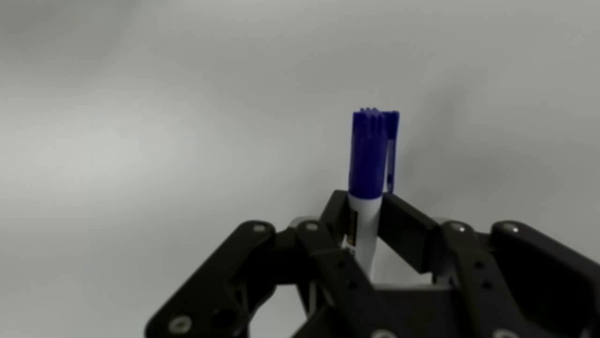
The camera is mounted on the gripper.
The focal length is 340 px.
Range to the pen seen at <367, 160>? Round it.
14 centimeters

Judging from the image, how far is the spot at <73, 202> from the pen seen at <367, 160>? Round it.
22 centimeters

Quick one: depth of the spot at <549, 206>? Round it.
19 centimeters

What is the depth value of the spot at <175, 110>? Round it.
21 centimeters

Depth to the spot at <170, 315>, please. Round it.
8 centimeters

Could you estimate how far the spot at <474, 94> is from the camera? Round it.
18 centimeters

